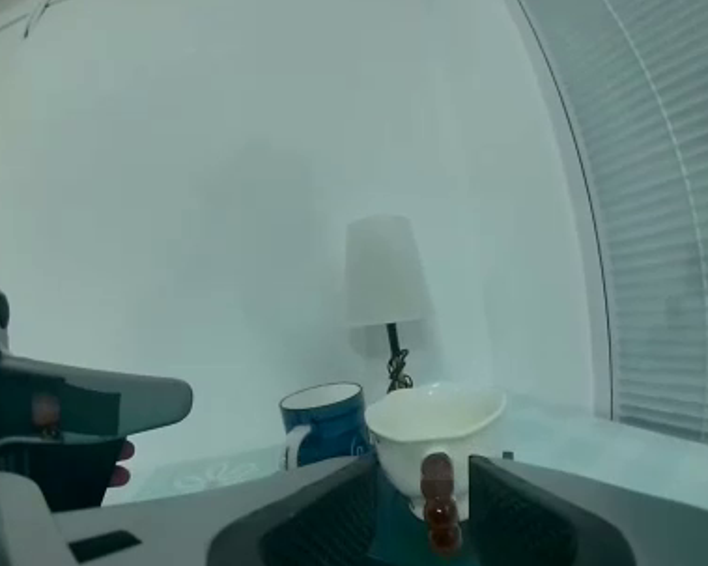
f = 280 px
- Estimate the depth separation of the spot at <617, 187> relative to the spot at <396, 479>. I need it in cm.
- The depth of the spot at <617, 187> minus the depth of the spot at <396, 479> comes out to 16.8 centimeters.
